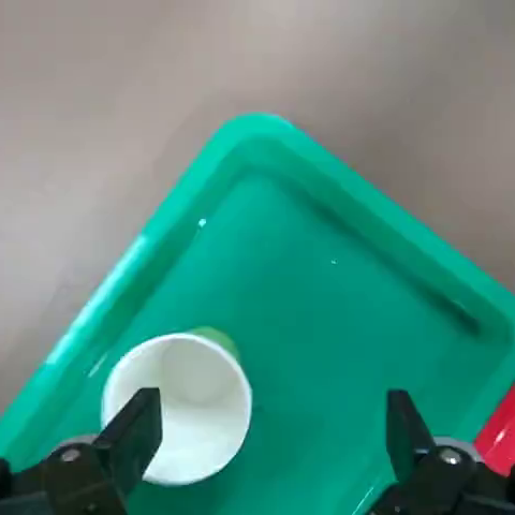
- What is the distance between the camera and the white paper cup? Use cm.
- 24.2 cm
